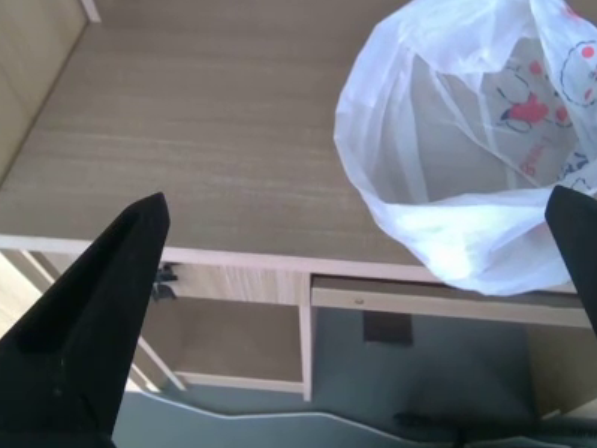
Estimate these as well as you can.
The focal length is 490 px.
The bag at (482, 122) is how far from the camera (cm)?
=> The distance between the lens and the bag at (482, 122) is 54.2 centimeters.
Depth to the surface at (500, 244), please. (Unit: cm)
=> The distance from the camera to the surface at (500, 244) is 40.2 centimeters.
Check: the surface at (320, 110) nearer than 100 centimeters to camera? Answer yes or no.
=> yes
